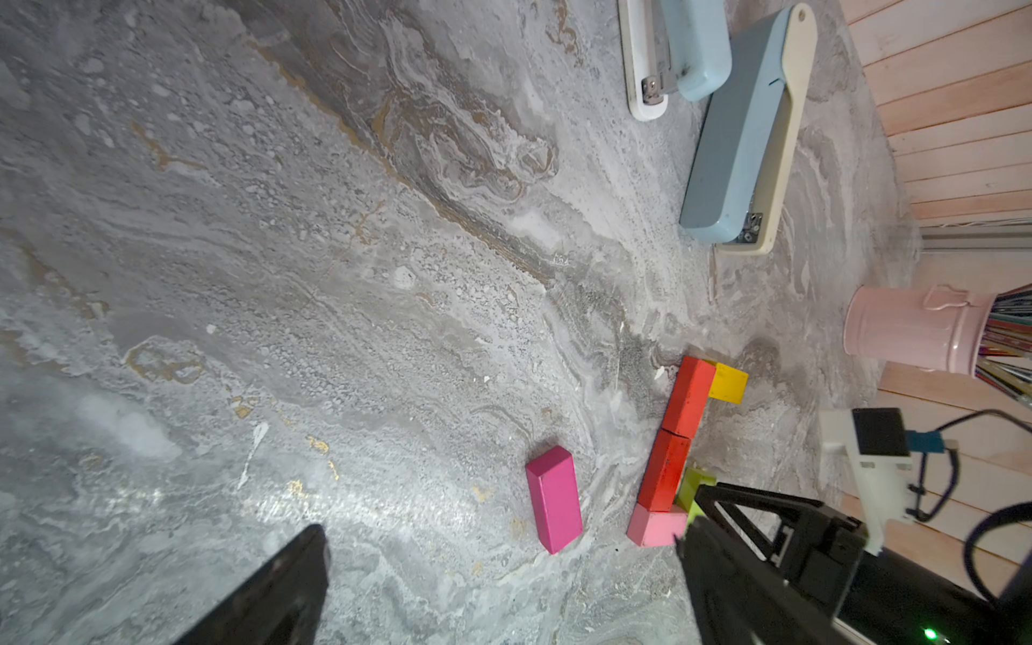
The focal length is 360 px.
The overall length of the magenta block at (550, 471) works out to 6.3 centimetres.
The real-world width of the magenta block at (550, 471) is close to 3.1 centimetres.
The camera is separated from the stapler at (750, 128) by 23.8 centimetres.
